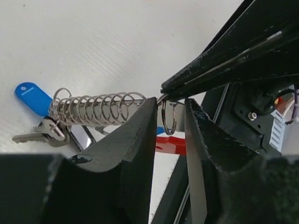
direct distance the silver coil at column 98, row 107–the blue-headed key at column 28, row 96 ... 0.122 m.
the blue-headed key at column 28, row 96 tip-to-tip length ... 0.042 m.
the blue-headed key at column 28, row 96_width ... 0.022 m.
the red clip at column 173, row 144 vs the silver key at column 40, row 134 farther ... The silver key.
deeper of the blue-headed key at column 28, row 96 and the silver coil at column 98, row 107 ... The blue-headed key.
